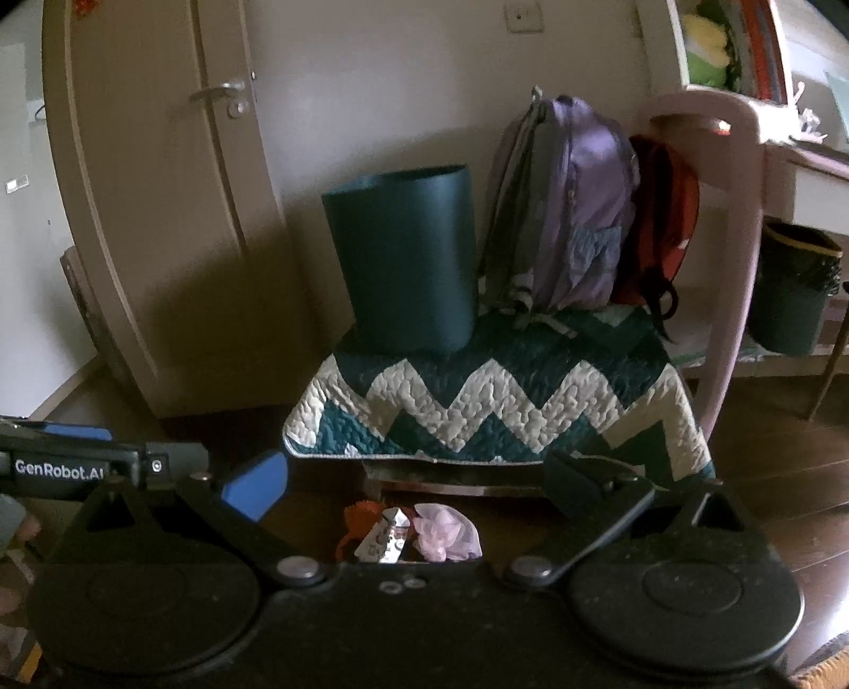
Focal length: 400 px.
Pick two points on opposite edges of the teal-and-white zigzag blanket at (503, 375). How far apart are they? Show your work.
True size ≈ 26.4 cm
Edge pixels: (496, 463), (508, 315)
Size in the image = √((508 − 496)² + (463 − 315)²) = 148 px
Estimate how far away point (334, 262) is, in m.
1.07
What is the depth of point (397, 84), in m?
0.78
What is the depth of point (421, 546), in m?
0.69
